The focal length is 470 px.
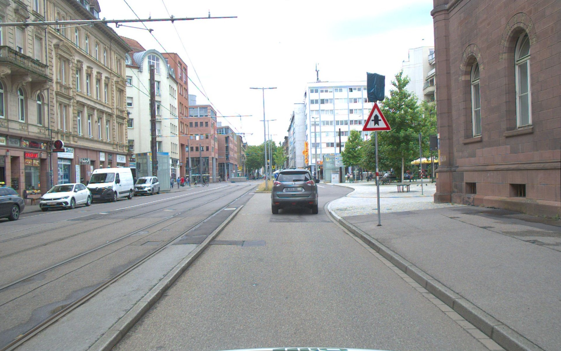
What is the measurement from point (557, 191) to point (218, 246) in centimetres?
826

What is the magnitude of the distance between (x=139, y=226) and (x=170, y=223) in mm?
1137

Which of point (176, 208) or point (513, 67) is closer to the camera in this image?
point (513, 67)

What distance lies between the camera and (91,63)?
43.5 meters

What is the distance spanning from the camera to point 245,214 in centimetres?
1828

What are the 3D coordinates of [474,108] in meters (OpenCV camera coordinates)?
(6.88, -2.23, 17.15)

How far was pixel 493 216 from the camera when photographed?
12172mm

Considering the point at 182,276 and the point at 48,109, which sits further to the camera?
the point at 48,109

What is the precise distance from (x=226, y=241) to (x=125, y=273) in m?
3.96

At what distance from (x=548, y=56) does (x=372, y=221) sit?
6035 mm

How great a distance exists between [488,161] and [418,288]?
10.3 metres

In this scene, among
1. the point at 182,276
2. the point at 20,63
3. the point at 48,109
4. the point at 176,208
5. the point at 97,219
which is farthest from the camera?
the point at 48,109

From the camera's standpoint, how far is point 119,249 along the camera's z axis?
9.94 metres

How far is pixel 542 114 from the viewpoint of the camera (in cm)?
1226

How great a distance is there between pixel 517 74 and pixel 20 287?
539 inches

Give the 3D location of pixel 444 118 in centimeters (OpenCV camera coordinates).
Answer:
(623, -202, 1838)

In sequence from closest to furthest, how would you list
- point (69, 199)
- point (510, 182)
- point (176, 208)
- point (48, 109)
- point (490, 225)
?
point (490, 225) → point (510, 182) → point (176, 208) → point (69, 199) → point (48, 109)

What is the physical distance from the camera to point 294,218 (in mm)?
16648

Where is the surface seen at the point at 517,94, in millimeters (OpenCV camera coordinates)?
(6927, -2227, 14037)

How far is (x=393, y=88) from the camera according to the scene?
33245 millimetres

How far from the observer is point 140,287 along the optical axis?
6.12m

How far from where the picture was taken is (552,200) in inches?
461

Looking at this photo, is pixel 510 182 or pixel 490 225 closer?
pixel 490 225
